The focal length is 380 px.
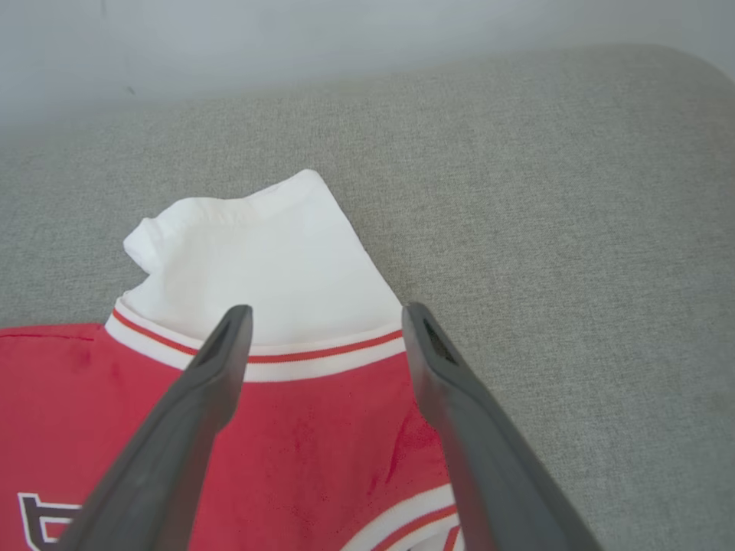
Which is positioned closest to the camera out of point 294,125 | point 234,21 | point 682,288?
point 682,288

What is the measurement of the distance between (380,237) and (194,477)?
0.165 m

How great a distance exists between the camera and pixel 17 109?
410 millimetres

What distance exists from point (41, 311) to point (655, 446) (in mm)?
324

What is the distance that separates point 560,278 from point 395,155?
0.391 feet

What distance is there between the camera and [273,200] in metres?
0.217

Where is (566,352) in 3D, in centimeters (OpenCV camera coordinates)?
(9.7, 3.8, 18.8)

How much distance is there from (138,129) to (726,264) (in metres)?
0.375

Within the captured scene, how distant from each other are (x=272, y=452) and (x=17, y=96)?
506mm

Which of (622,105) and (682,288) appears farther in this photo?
(622,105)

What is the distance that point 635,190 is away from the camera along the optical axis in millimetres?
231

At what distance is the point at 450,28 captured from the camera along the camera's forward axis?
0.407 meters

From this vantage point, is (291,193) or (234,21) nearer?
(291,193)

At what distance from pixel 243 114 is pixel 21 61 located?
0.308 metres

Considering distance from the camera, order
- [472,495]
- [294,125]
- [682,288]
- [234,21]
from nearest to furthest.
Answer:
[472,495] < [682,288] < [294,125] < [234,21]

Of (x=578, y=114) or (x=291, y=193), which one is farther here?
(x=578, y=114)

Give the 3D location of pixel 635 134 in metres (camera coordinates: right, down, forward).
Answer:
(0.168, -0.089, 0.252)

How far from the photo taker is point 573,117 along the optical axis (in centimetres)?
25.8

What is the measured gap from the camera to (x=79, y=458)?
0.538 feet

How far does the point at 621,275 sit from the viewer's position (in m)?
0.206

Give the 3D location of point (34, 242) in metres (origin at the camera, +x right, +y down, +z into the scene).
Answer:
(-0.209, -0.022, 0.220)

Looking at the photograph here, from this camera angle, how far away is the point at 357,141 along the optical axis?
0.248m

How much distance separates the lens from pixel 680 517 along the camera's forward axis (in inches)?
6.30
